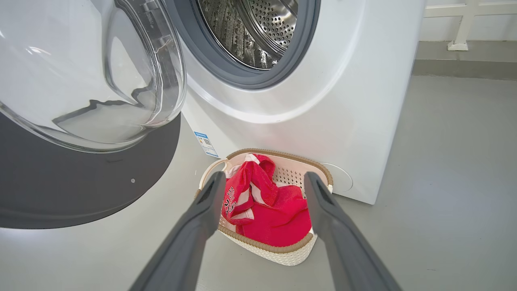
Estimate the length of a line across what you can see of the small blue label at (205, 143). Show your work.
Actual size ≈ 10.6 cm
Opposite edges: (199, 132), (213, 156)
Size in the image = √((213 - 199)² + (156 - 132)²) = 28 px
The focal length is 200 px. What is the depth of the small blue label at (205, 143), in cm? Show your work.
Depth = focal length · actual size / size in the image = 200 · 10.6 / 28 = 75.7 cm
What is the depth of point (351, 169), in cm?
43.0
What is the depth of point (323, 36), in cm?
30.7
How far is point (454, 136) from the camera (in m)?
0.590
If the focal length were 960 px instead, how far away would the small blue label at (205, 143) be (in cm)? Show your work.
Depth = focal length · actual size / size in the image = 960 · 10.6 / 28 = 363.4 cm
